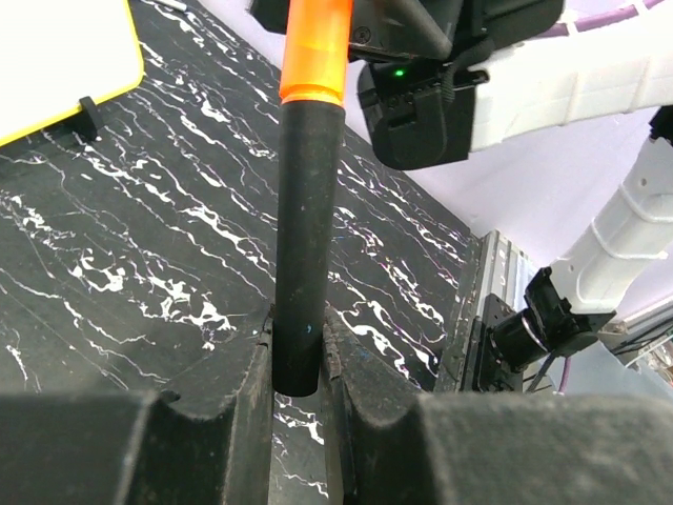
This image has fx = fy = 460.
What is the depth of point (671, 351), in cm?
82.8
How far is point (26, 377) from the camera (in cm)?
29.8
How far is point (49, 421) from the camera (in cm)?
3.3
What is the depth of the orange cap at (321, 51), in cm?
11.1
